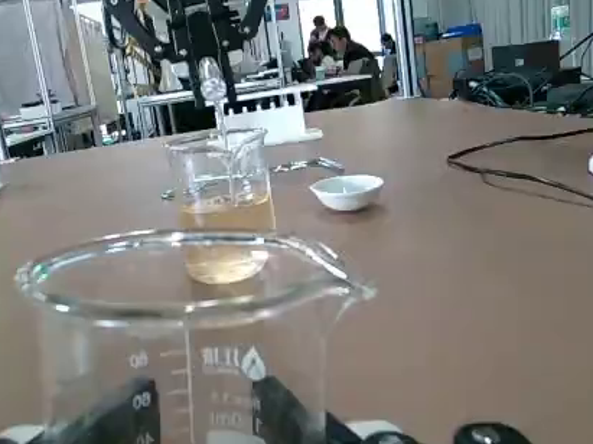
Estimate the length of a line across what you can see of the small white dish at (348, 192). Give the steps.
True size ≈ 5.7 cm
Edges: (315, 193), (378, 193)
Size in the image = 378 − 315 = 63 px
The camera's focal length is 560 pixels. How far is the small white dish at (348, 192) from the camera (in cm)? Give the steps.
Depth = focal length × true size / size in the image = 560 × 5.7 / 63 = 50.7 cm
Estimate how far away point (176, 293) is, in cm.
16.9
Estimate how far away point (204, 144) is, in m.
0.392
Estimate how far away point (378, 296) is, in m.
0.337
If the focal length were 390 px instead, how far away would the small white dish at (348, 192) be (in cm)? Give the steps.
Depth = focal length × true size / size in the image = 390 × 5.7 / 63 = 35.3 cm
